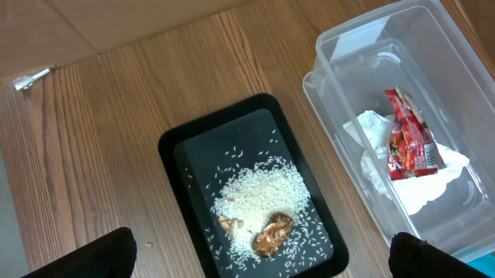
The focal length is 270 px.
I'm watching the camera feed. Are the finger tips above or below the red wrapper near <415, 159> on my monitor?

Below

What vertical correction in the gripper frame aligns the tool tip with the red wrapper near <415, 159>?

Down by 98 mm

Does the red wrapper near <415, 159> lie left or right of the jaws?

Right

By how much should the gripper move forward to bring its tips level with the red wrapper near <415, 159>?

243 mm

